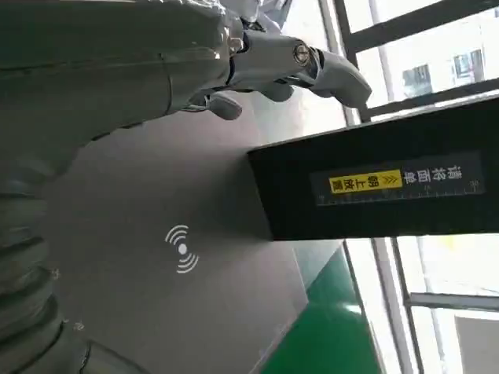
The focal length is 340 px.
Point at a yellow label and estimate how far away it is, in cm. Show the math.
Pixel: (376, 181)
Edges: (330, 185), (401, 178)
Size in pixels = √((401 − 330)² + (185 − 178)²) = 71 px
Actual size ≈ 8.8 cm
Distance = focal length × actual size ÷ size in pixels = 340 × 8.8 ÷ 71 = 42.1 cm
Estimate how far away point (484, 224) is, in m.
0.361
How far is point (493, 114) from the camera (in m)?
0.328
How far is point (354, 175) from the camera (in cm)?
42.0
